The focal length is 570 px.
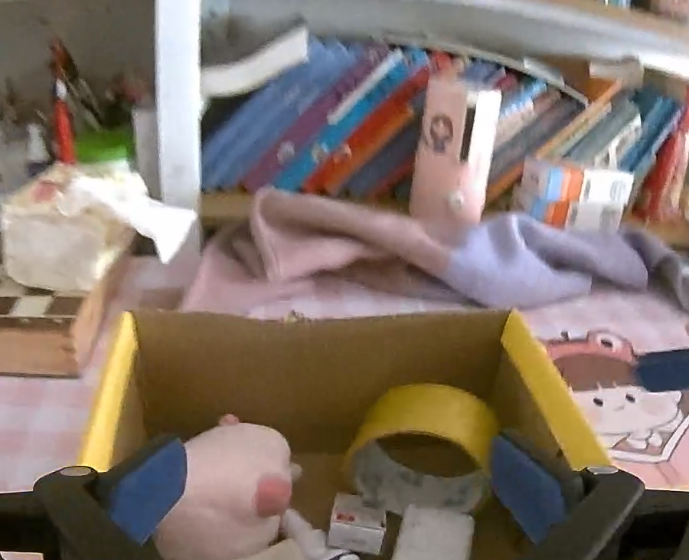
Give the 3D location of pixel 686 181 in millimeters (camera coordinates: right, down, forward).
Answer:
(551, -164, 794)

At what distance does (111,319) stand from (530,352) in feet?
1.205

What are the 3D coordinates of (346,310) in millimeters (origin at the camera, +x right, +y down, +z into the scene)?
(2, 29, 545)

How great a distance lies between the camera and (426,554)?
0.283m

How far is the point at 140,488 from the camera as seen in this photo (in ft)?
0.352

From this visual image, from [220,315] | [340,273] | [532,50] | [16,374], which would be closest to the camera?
[220,315]

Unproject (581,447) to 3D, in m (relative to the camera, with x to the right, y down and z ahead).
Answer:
(0.115, 0.080, 0.251)

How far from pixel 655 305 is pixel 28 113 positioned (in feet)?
2.878

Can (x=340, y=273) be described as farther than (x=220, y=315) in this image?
Yes

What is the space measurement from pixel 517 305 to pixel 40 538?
1.773ft

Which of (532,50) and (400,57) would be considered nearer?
(400,57)

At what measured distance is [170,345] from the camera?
32.1cm

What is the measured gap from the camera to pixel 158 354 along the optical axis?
321mm

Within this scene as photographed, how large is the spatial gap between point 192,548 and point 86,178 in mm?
311

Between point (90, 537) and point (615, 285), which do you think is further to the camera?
point (615, 285)

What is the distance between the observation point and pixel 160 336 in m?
0.317

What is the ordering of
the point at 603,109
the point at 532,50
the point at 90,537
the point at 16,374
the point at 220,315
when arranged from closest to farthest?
the point at 90,537, the point at 220,315, the point at 16,374, the point at 603,109, the point at 532,50

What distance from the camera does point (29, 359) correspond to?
0.406 m

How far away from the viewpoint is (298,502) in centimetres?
33.4

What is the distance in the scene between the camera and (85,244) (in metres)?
0.420

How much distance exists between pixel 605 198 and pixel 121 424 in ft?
2.052

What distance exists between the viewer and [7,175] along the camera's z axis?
0.675 metres

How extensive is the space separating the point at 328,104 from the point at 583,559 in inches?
24.62
